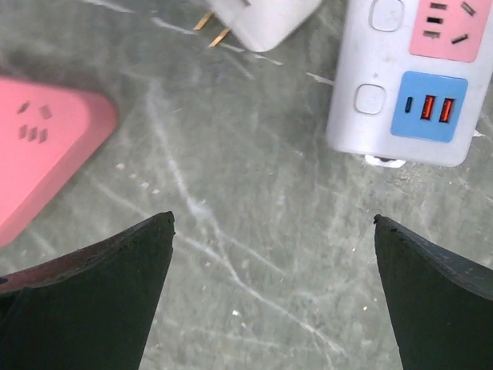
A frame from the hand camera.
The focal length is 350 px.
**Question:** When laying out callouts, which side of the white power strip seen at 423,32, left or right, is farther from the gripper?
A. right B. left
**Answer:** A

**Question:** A curtain drawn across the picture starting from the right side would cover which first, the white power strip or the pink triangular socket block seen at 29,128?
A. the white power strip B. the pink triangular socket block
**Answer:** A

**Question:** Which way should the pink triangular socket block seen at 29,128 slide to get farther from the centre of the photo, right or left?
A. right B. left
**Answer:** B

